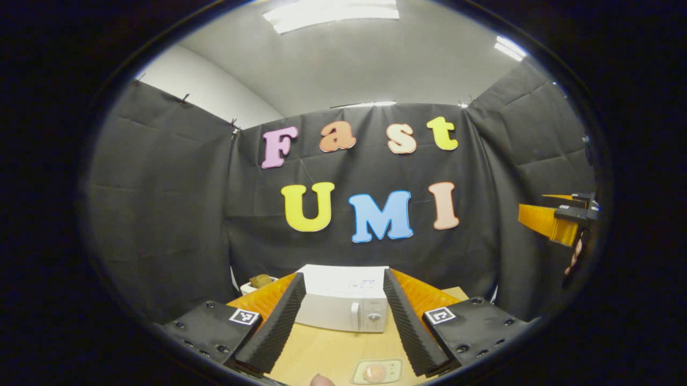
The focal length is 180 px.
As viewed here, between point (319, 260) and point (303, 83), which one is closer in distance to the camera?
point (319, 260)

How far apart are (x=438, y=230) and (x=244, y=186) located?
1.415 metres

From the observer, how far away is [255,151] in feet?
4.001

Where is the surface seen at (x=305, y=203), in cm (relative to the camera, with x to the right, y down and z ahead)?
(-25.0, 4.2, 108.6)

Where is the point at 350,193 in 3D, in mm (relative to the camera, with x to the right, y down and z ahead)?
(40, -28, 1067)

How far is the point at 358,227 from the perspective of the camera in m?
1.039

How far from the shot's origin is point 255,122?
220.8 centimetres

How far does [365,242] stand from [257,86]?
3096mm

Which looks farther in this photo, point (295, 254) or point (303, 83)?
point (303, 83)

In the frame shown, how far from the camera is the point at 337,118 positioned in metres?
1.159

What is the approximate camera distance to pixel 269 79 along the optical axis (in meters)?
1.899

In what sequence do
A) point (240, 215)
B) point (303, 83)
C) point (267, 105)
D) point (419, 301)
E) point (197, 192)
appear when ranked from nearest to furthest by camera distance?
point (419, 301)
point (197, 192)
point (240, 215)
point (303, 83)
point (267, 105)

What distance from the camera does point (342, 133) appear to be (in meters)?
1.118

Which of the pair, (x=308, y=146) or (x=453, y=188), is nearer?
(x=453, y=188)

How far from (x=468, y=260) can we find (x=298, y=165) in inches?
55.04

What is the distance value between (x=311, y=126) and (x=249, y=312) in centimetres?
134.3

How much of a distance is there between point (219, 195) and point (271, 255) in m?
0.644

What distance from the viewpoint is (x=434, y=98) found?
2.086 meters

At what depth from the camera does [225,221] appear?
106.0cm

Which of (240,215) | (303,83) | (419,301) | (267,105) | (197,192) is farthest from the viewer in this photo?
(267,105)

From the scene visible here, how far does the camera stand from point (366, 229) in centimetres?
103.6

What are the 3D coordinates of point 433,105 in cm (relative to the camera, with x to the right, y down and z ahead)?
(73.7, -86.5, 108.6)

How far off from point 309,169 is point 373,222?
1.885 feet
